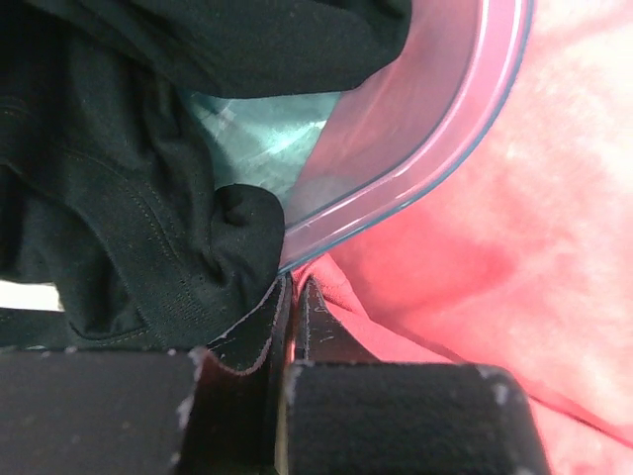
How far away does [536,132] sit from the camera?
20.4cm

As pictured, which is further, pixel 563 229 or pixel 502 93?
pixel 563 229

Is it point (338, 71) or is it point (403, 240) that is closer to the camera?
point (338, 71)

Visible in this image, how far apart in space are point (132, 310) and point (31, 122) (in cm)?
8.0

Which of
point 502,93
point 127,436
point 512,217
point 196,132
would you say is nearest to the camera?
point 127,436

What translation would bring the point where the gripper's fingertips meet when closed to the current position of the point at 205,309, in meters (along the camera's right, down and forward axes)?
(-0.033, 0.007, -0.012)

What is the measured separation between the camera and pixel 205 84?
173 mm

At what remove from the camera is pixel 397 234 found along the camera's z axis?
0.216m

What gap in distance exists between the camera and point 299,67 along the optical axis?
0.525 ft

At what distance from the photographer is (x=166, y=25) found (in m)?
0.142

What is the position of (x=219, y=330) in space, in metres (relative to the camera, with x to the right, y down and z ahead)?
(-0.034, 0.032, 0.137)

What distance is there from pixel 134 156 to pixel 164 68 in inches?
1.51

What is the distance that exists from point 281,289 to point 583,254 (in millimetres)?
186

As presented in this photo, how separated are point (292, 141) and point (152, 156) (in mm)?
73

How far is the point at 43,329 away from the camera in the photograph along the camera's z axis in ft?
0.480

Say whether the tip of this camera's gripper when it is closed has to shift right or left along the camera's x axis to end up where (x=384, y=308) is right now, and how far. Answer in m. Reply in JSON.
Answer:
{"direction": "right", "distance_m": 0.046}

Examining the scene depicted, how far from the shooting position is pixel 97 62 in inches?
6.22

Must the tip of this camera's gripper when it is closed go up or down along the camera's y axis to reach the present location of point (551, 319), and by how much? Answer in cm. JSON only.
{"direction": "down", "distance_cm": 2.9}

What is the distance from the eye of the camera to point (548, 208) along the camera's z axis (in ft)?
0.695

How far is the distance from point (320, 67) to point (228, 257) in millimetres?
87

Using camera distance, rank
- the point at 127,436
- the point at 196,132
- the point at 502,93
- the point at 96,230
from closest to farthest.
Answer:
the point at 127,436, the point at 502,93, the point at 96,230, the point at 196,132

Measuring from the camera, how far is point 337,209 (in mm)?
151

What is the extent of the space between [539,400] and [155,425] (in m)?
0.270

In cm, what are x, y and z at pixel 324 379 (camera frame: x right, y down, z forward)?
(0.1, 1.2, 3.3)

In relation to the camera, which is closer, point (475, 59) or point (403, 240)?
point (475, 59)

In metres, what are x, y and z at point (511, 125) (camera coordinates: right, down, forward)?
(0.104, -0.061, 0.204)

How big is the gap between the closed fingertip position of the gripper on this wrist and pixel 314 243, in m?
0.018
